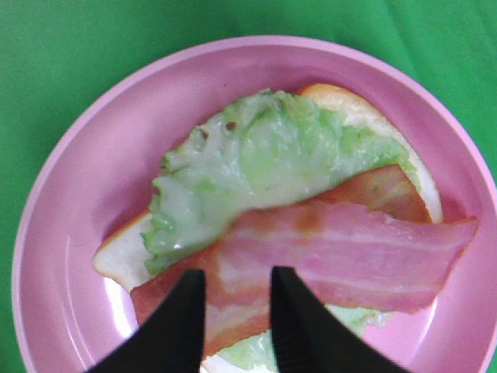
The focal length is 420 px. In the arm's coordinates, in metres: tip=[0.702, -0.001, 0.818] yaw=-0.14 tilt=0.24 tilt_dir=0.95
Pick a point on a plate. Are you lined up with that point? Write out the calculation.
Plate: at (74, 316)
Going straight down, the gripper lands at: (219, 245)
Error right in the image ~ -0.061 m
Error up in the image ~ -0.037 m
Image right, in the arm's axes = (cos(yaw), sin(yaw)) = (cos(-0.14), sin(-0.14)) = (0.990, -0.140)
Image up, in the arm's axes = (-sin(yaw), cos(yaw)) = (0.140, 0.990)
Move = error right * image right + error up * image up = -0.061 * (0.990, -0.140) + (-0.037) * (0.140, 0.990) = (-0.066, -0.028) m
New position = tip + move = (0.702, -0.001) + (-0.066, -0.028) = (0.636, -0.029) m
Length of the move = sqrt((-0.066)**2 + (-0.028)**2) = 0.072 m
Lined up (within 0.02 m)? 0.072 >= 0.02, so no
